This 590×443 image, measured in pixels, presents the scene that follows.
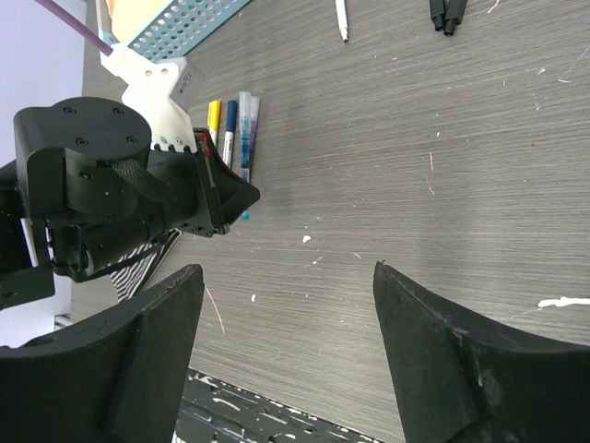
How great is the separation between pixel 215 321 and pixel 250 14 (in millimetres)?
410

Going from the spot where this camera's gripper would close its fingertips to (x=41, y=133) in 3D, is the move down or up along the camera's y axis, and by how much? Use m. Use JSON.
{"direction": "up", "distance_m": 0.067}

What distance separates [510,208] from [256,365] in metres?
0.322

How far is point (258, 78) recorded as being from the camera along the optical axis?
0.459 metres

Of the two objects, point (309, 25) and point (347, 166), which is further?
point (309, 25)

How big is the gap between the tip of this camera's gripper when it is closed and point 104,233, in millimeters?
172

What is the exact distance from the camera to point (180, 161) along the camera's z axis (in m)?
0.318

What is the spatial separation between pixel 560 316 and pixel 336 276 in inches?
7.51

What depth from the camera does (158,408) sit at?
3.93 inches

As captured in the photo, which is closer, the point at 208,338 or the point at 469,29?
the point at 469,29

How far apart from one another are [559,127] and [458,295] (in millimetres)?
152

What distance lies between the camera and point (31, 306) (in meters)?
0.751

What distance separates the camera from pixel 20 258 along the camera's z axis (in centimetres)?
22.8

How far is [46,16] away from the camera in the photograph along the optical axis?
74.9cm

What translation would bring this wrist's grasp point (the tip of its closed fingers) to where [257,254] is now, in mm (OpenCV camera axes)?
(-38, 17, 297)

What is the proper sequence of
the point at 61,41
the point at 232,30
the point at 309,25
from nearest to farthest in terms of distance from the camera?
the point at 309,25, the point at 232,30, the point at 61,41

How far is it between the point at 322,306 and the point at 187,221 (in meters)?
0.167

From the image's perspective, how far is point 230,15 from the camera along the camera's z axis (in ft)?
1.596

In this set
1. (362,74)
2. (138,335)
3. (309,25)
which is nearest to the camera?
(138,335)

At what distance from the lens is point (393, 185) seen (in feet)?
1.142

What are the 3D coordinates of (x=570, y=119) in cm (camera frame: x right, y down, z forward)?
(21.0, -8.0, 26.9)

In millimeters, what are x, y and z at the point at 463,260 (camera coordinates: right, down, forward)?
(148, 30, 309)

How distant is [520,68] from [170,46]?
45.0 centimetres

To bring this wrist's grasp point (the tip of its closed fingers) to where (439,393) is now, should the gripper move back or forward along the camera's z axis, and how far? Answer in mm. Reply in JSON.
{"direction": "back", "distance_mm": 67}

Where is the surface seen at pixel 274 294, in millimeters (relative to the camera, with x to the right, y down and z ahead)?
(-19, 82, 428)

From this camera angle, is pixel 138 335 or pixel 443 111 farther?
pixel 443 111

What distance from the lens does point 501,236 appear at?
0.959ft
